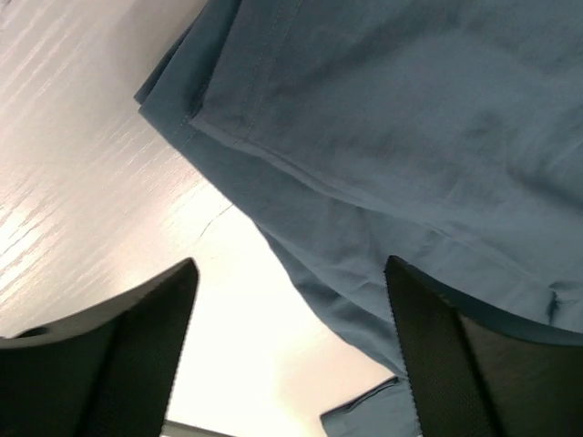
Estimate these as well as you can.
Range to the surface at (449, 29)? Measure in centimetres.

Roughly 15.7 cm.

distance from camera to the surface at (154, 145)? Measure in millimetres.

Roughly 166 mm.

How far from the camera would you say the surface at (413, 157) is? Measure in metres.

Roughly 0.190 m.

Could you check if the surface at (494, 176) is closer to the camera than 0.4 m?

Yes.

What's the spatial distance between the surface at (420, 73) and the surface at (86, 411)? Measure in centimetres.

Roughly 17.3 cm.

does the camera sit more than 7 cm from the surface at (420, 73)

Yes.

